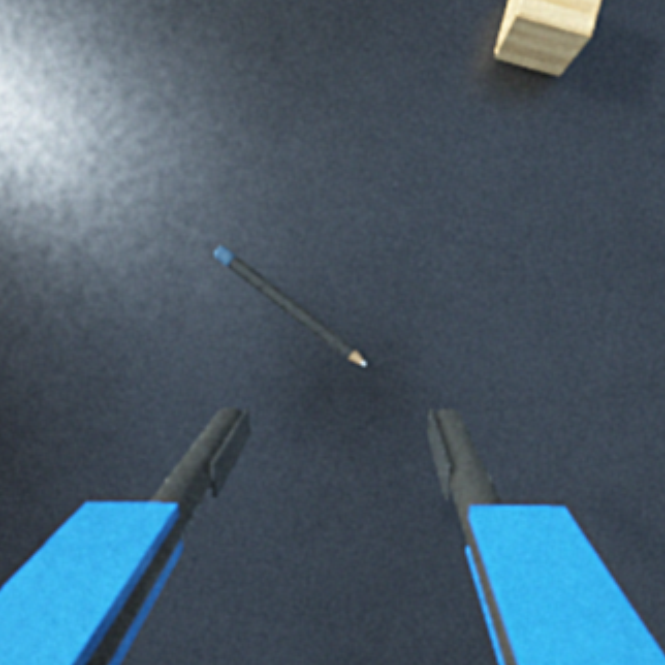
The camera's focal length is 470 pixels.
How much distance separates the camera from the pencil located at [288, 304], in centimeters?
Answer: 23.4
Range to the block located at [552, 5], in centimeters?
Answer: 19.8
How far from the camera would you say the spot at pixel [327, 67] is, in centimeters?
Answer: 23.8
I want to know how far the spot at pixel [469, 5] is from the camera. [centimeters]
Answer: 23.3
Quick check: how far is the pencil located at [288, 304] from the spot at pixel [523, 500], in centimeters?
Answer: 15.9
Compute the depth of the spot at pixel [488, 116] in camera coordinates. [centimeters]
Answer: 23.3
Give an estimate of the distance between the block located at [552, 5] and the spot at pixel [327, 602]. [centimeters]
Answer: 30.0
